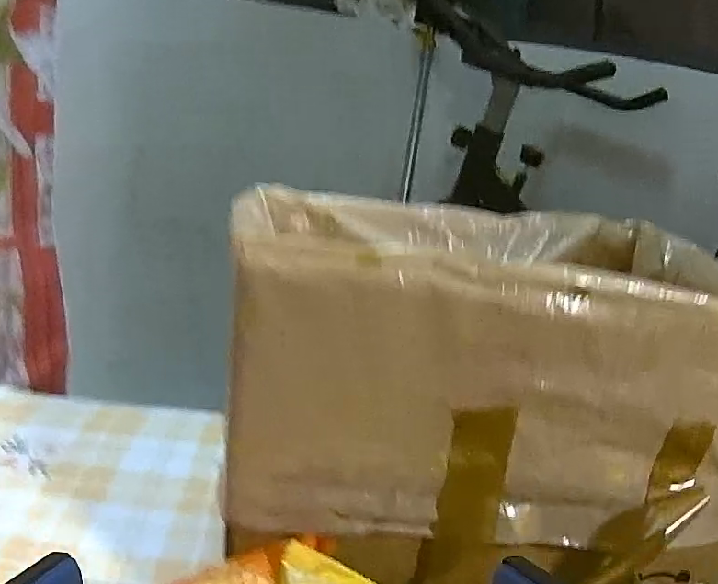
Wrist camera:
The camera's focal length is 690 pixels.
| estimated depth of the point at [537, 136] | 155.2 cm |
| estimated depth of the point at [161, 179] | 124.9 cm |
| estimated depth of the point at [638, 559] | 30.1 cm |
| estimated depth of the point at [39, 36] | 72.8 cm |
